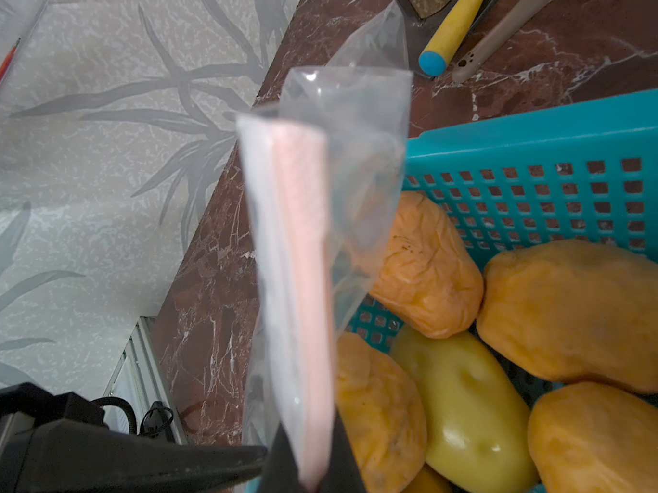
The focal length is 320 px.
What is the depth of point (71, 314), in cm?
60.3
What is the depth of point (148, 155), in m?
0.606
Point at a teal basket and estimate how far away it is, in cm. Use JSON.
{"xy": [606, 127], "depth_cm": 12.3}
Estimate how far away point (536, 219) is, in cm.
17.7
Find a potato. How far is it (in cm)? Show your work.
Location: (592, 312)
Edges: (586, 380), (606, 245)
Size in the image = sqrt((606 - 586)**2 + (380 - 245)**2) = 136 px
Real size ~ 5.9 cm
Distance = focal length * real size / size in the image = 320 * 5.9 / 136 = 13.9 cm
